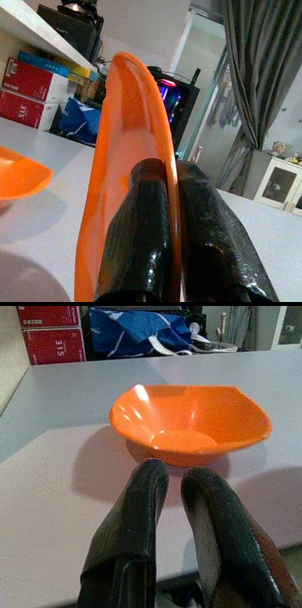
1. Say whether the surface at [174, 263] sits closer to the lens than the surface at [48, 241] does.
A) Yes B) No
A)
2. What's the distance to the surface at [180, 264] from the camera position?
A) 9 centimetres B) 6 centimetres
B)
3. Does the surface at [58, 285] fall at a range of less than 20 centimetres from the camera?
A) No B) Yes
A)
4. If you measured from the camera, would the surface at [180, 280] or the surface at [34, 87] be closer?
A) the surface at [180, 280] B) the surface at [34, 87]
A)
5. What depth does the camera see the surface at [74, 137] at?
A) 98 centimetres B) 142 centimetres
A)
6. Any idea how far the surface at [48, 241] is from the surface at [180, 264]?
A) 14 centimetres B) 7 centimetres C) 28 centimetres D) 56 centimetres
C)
